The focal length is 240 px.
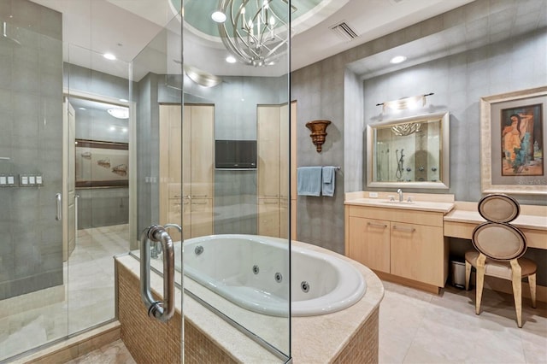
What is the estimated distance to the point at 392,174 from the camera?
2.94 m

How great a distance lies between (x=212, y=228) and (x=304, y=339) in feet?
3.57

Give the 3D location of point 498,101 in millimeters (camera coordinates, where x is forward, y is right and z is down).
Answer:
(2277, 2163, -776)

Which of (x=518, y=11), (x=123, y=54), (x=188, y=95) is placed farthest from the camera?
(x=123, y=54)

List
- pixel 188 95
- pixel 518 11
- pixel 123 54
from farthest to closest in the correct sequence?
pixel 123 54, pixel 518 11, pixel 188 95

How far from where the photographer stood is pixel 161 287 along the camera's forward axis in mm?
1355

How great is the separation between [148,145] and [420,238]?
286 centimetres

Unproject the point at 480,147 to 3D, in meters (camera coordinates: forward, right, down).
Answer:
(2.37, 2.07, -0.35)

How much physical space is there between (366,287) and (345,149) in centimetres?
190

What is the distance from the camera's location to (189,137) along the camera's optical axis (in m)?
1.69

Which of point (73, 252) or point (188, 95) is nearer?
point (188, 95)

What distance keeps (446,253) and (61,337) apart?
10.4 ft

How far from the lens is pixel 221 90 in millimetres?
1688

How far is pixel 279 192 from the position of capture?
1.48m

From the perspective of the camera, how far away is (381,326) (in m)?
1.82

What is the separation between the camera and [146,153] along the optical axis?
2.47 meters

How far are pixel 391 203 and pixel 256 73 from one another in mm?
1933

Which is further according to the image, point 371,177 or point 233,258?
point 371,177

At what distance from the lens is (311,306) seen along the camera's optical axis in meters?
1.12

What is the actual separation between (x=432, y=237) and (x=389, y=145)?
4.00ft

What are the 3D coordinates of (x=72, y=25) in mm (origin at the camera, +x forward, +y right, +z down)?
(2361, -2004, -1562)

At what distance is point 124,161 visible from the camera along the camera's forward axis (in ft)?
9.00

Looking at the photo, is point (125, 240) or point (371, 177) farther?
point (371, 177)
